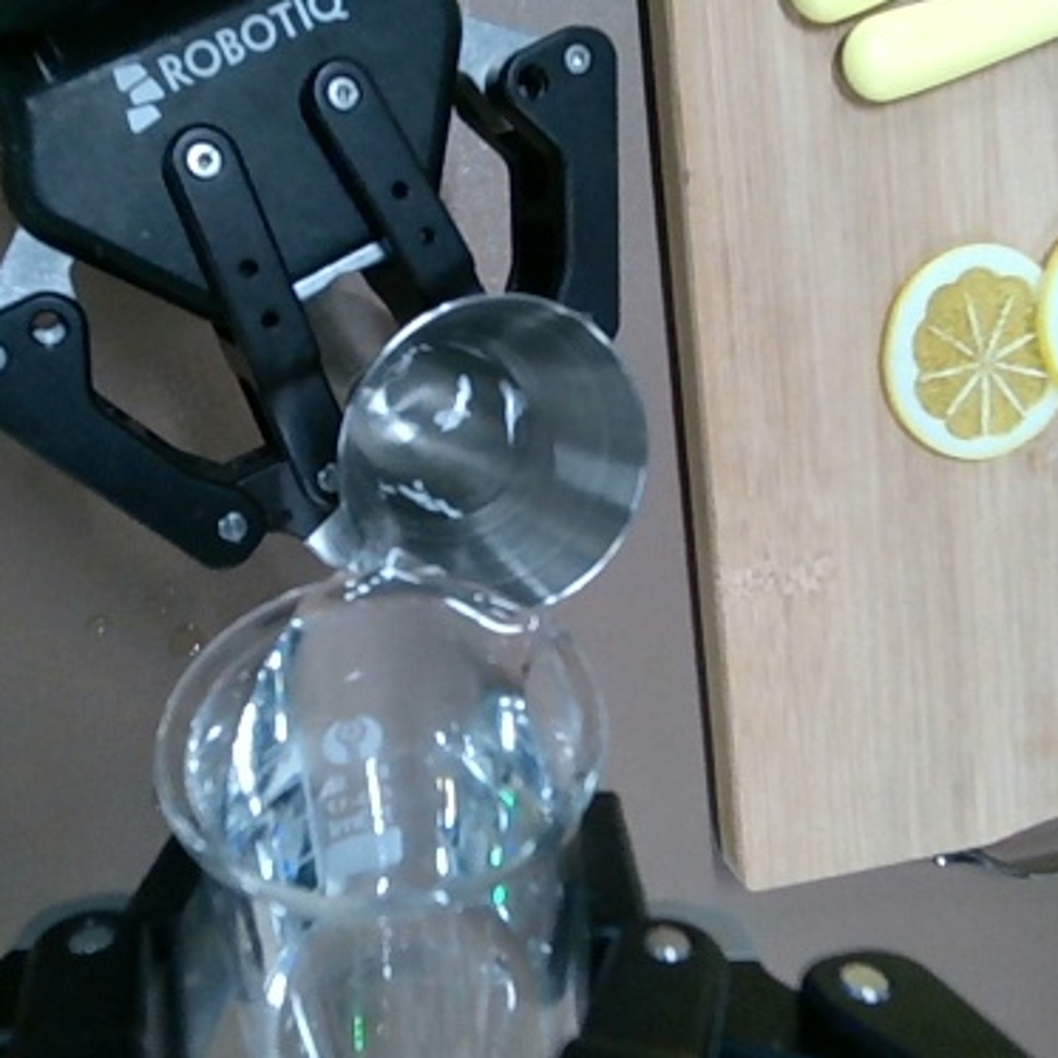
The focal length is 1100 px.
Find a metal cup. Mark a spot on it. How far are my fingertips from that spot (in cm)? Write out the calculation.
Where the fingertips would meet: at (414, 850), depth ~ 16.4 cm
Metal cup: at (494, 432), depth ~ 16.7 cm
Forward = object depth - fingertip depth = 16.7 - 16.4 = 0.3 cm
Right of the fingertips ~ 1.2 cm
Down from the fingertips ~ -6.2 cm
Distance = sqrt(forward**2 + right**2 + down**2) = sqrt(0.3**2 + 1.2**2 + (-6.2)**2) = 6.3 cm
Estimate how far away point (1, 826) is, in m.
0.289
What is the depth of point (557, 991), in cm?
14.6
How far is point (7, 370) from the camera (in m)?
0.155
